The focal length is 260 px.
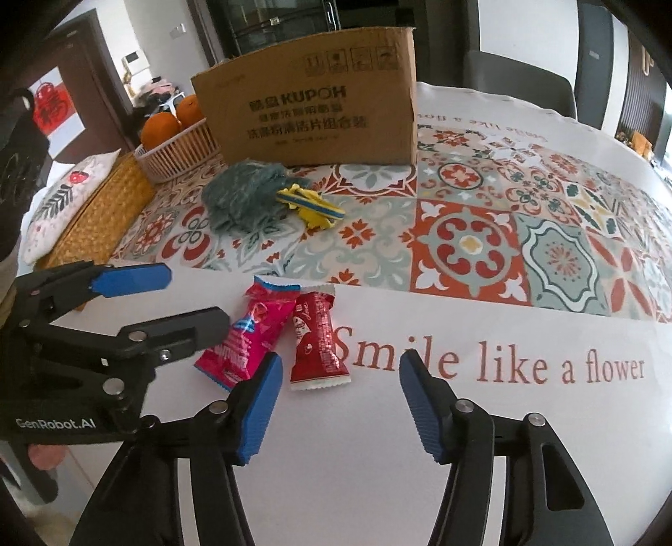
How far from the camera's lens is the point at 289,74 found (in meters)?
0.174

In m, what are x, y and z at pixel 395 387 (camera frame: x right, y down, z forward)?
(0.032, 0.056, 0.139)

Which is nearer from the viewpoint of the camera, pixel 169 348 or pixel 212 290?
pixel 169 348

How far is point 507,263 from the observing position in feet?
0.550

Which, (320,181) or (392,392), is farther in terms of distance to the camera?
(320,181)

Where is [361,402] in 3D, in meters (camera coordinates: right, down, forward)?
(0.012, 0.065, 0.137)

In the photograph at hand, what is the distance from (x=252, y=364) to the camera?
13.7cm

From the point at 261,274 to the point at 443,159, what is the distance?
230 mm

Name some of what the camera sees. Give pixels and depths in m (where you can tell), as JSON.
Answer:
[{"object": "patterned tablecloth", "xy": [546, 235], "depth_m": 0.174}, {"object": "woven yellow case", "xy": [97, 210]}, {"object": "open cardboard box", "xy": [311, 118], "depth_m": 0.216}, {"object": "floral cloth", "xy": [63, 202]}, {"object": "yellow packet", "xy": [311, 206], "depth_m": 0.194}, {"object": "teal knitted cloth", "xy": [240, 198], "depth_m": 0.217}]

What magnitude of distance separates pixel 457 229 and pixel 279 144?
20.6cm

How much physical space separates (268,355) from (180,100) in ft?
6.603

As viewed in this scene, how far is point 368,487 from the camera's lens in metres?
0.110

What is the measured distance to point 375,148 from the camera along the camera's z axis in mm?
236

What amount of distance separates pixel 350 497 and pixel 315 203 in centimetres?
20.2

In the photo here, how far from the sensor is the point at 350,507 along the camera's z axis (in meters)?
0.105

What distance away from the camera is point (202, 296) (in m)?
0.199

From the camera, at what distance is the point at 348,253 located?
0.644 ft
